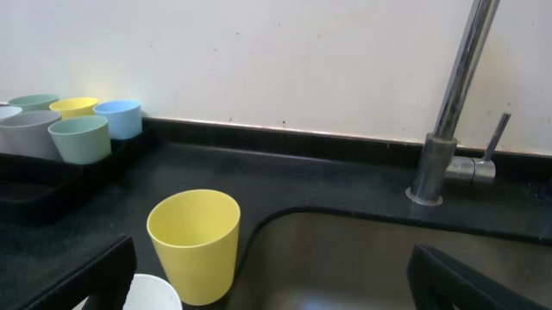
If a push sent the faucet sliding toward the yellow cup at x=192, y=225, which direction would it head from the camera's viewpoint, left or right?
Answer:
left
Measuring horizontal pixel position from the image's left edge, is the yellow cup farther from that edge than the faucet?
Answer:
no
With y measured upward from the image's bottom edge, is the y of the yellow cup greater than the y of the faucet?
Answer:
no
